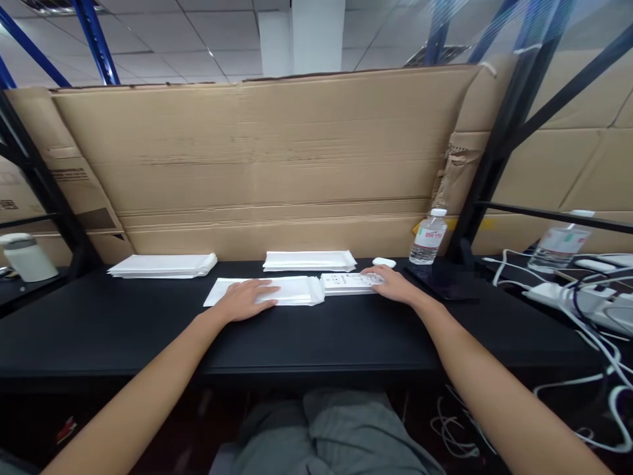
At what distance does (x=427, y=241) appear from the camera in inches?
23.43

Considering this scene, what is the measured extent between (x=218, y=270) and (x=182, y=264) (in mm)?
102

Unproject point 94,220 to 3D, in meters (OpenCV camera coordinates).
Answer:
(-0.647, -0.064, 0.508)

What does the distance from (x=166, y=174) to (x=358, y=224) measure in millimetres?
568

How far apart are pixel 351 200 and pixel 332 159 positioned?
0.502 feet

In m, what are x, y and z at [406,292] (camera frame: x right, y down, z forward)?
(0.162, 0.133, 0.403)

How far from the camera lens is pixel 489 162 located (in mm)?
561

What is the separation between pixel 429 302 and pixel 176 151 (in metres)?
0.685

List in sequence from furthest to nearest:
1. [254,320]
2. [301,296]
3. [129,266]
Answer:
[129,266], [301,296], [254,320]

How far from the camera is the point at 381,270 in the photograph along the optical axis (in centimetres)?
48.4

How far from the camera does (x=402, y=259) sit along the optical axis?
66.3 centimetres

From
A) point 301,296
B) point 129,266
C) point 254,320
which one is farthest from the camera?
point 129,266

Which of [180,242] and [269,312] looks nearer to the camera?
[269,312]

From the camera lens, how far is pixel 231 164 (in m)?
0.497

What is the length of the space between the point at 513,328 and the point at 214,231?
71.4 cm

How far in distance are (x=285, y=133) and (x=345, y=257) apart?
0.454m

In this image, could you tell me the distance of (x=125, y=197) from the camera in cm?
49.3

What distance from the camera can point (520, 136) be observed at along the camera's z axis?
51.1cm

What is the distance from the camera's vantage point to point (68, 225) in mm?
486

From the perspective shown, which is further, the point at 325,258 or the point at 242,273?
the point at 325,258

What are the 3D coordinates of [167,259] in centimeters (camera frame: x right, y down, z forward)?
(-43.1, 8.3, 53.5)

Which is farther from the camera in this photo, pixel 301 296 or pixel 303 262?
pixel 303 262

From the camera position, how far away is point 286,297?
440mm
